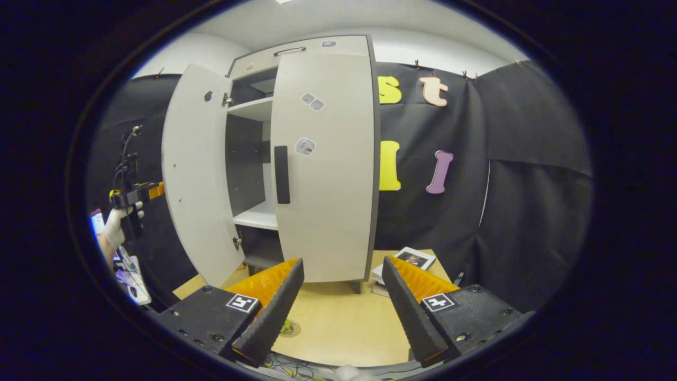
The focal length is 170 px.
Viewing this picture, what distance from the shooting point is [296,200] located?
432 mm

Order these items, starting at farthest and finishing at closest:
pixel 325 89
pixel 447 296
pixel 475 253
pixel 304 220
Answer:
pixel 475 253 > pixel 304 220 > pixel 325 89 > pixel 447 296

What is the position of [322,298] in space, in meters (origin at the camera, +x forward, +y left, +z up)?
(0.559, 0.067, -0.470)

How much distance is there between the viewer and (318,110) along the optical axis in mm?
365

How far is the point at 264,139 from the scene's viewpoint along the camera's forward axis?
2.284 ft

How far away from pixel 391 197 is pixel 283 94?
816 mm

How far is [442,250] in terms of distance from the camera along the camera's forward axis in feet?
3.235

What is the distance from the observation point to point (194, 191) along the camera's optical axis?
0.343m

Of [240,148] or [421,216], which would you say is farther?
[421,216]

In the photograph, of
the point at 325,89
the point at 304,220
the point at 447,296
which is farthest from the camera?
the point at 304,220

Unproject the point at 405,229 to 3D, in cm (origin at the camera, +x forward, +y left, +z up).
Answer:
(99.8, -42.1, -25.0)

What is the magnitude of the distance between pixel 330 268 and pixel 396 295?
1.511 ft

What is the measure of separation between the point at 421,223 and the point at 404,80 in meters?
1.029

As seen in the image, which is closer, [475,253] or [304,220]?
[304,220]

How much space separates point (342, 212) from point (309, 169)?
5.99 inches

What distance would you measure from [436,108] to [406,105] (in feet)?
0.622

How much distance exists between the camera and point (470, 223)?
0.869m

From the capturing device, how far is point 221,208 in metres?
0.469

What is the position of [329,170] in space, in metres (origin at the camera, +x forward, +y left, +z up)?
(0.411, 0.023, 0.066)

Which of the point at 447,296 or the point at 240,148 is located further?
the point at 240,148

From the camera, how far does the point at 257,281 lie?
0.094 meters

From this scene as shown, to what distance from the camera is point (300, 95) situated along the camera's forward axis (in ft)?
1.149

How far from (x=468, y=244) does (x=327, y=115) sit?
1.261m
